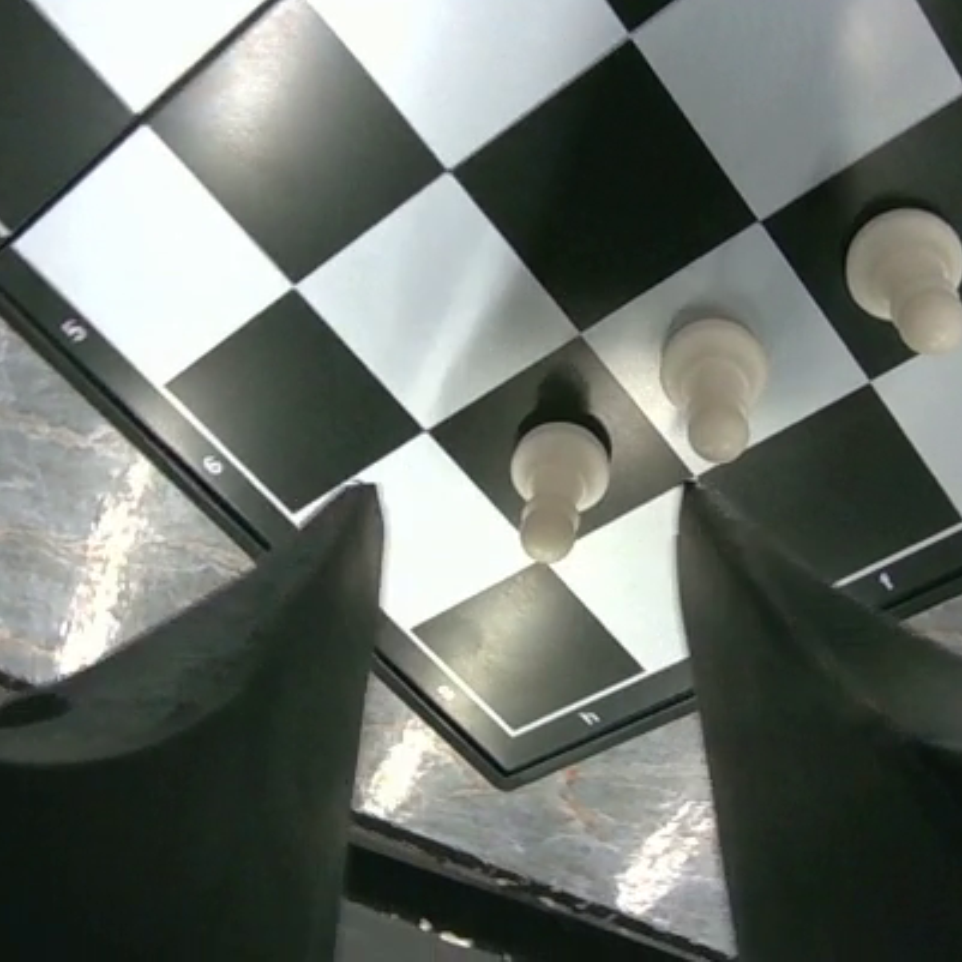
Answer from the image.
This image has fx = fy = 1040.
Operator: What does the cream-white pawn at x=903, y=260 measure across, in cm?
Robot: 1.5 centimetres
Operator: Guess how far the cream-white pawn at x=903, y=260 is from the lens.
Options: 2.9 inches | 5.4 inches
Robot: 5.4 inches
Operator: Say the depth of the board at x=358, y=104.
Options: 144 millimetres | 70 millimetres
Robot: 144 millimetres
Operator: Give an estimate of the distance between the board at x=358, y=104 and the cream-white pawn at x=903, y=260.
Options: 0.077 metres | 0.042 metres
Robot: 0.077 metres
